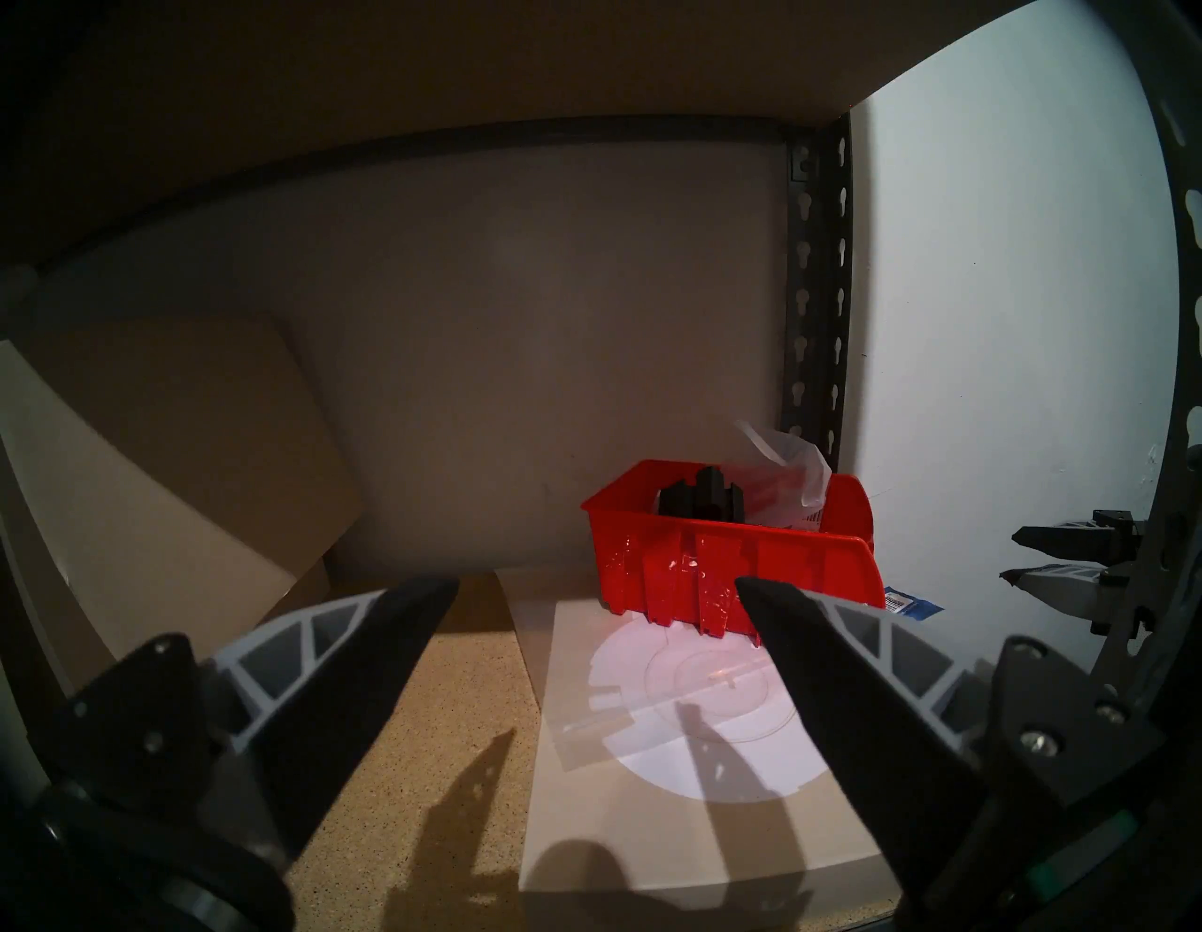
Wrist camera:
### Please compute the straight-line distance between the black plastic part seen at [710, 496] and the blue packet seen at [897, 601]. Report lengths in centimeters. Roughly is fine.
About 14 centimetres

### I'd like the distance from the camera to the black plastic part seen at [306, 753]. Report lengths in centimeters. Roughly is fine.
About 6 centimetres

